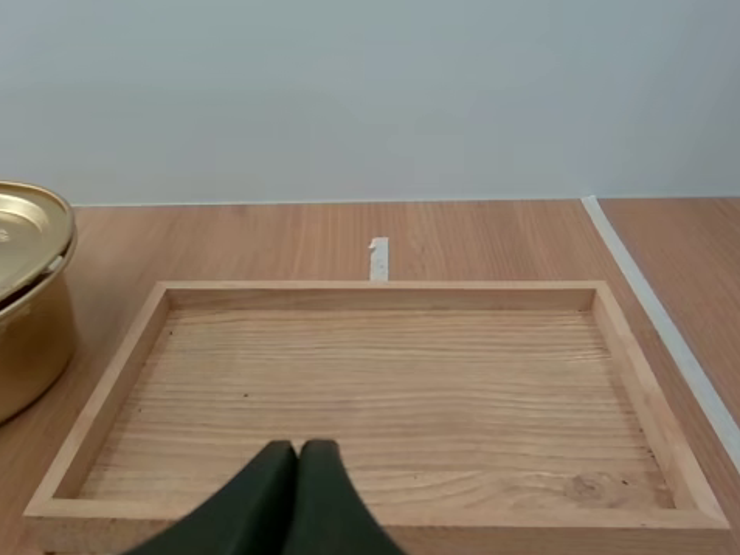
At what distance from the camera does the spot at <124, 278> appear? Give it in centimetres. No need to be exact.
40 centimeters

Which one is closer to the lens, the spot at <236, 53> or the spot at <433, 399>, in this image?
The spot at <433, 399>

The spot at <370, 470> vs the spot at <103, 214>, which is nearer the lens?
The spot at <370, 470>

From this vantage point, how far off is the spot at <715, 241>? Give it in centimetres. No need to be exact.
42 centimeters

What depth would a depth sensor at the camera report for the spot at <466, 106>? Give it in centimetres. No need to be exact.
44 centimeters

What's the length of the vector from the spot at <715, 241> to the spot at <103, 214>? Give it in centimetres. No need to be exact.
46 centimeters

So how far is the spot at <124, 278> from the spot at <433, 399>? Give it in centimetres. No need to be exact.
23 centimeters

